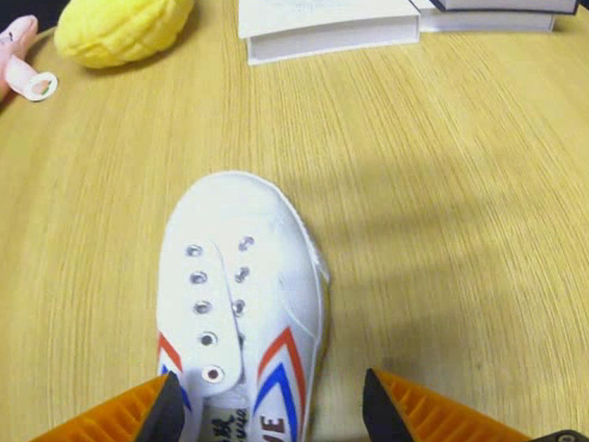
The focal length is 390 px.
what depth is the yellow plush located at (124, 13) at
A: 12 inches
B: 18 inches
A
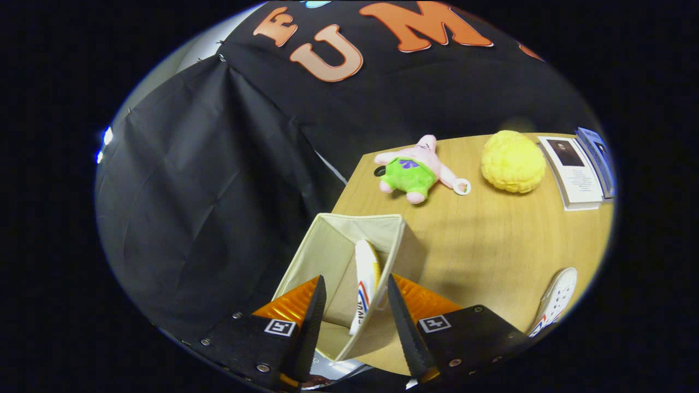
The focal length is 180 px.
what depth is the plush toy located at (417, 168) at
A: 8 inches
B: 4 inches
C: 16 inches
C
